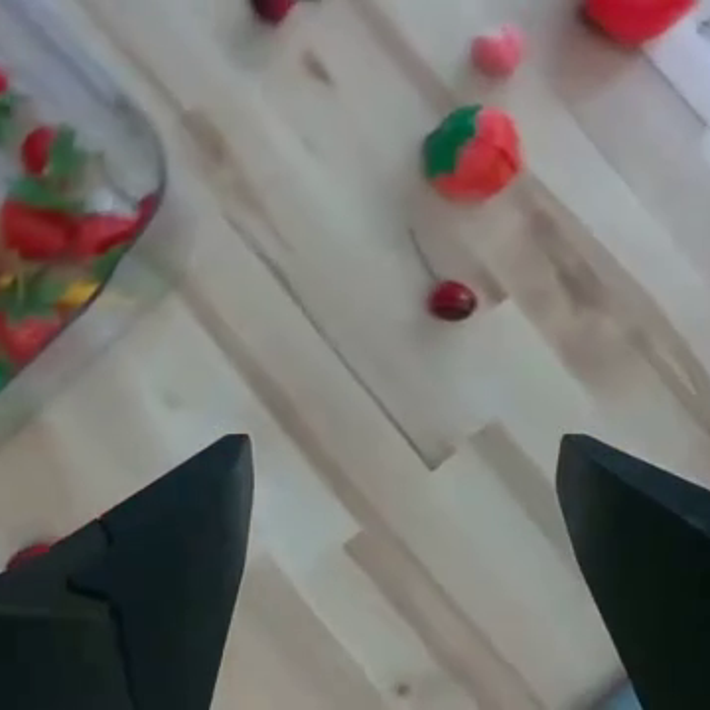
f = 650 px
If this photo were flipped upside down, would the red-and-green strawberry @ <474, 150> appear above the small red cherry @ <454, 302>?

No

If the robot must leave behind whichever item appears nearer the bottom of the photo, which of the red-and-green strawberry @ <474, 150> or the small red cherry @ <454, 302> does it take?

The red-and-green strawberry

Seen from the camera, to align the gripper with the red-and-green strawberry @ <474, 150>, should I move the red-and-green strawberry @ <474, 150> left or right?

Left

